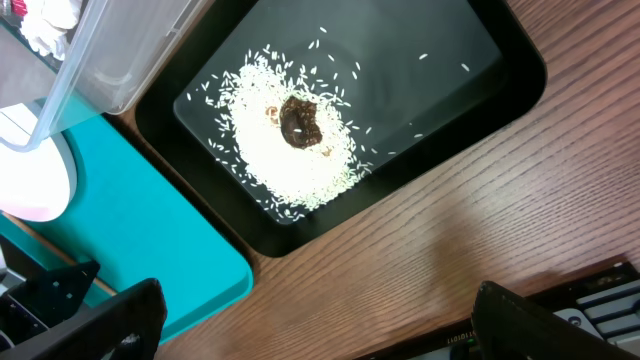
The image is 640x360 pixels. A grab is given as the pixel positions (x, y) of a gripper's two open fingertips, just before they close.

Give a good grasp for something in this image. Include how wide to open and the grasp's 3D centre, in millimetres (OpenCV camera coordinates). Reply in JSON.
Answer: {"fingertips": [[279, 137], [325, 118]], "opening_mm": 46, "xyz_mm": [-13, -43, 279]}

